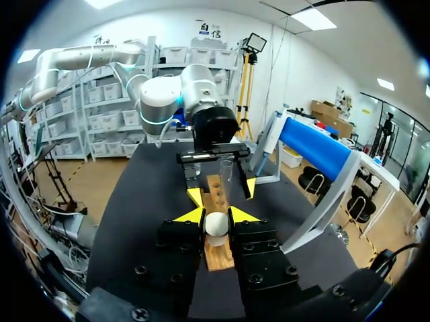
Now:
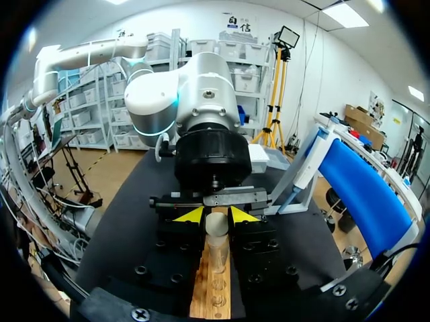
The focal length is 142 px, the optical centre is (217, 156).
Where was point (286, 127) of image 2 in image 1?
[255, 125]
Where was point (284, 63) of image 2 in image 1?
[251, 66]
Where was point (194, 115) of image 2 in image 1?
[199, 104]
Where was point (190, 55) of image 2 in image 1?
[164, 61]
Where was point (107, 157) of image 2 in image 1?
[85, 166]
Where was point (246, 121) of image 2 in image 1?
hidden
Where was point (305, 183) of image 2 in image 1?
[271, 149]
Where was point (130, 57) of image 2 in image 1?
[124, 63]
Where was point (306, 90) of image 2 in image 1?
[272, 90]
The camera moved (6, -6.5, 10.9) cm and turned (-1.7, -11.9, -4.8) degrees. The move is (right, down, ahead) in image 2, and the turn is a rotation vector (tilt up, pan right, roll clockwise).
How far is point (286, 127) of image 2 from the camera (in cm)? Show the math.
Same point in image 1: (255, 125)
Lens distortion: too large to triangulate
Depth ≈ 231.1 cm
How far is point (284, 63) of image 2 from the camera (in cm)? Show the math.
Same point in image 1: (251, 66)
Lens distortion: too large to triangulate
Depth ≈ 141.2 cm
